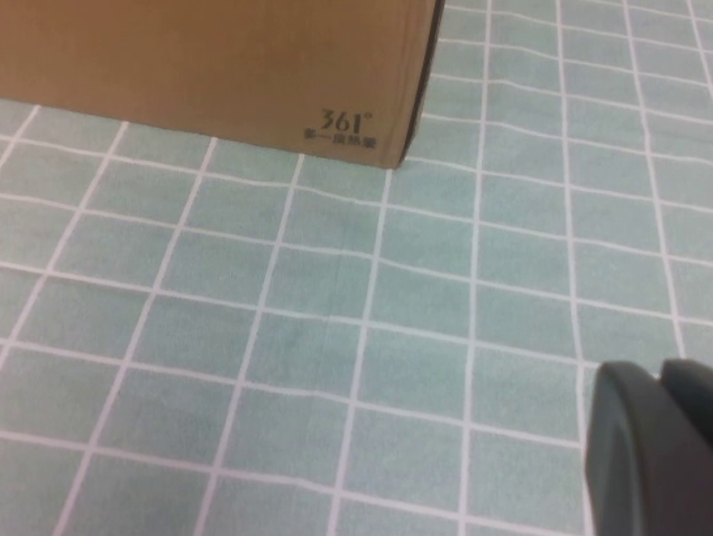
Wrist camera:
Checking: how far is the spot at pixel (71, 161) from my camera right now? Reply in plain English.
16.4 inches from the camera.
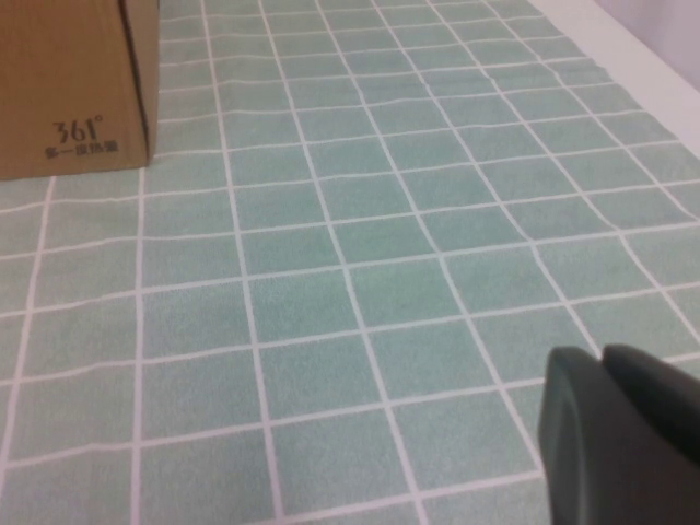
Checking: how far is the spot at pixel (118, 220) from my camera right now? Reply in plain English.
14.1 inches from the camera.
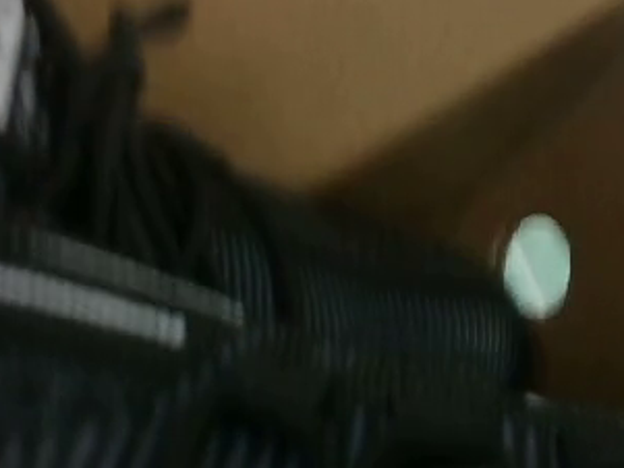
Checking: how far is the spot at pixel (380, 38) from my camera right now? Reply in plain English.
11.5 inches from the camera.
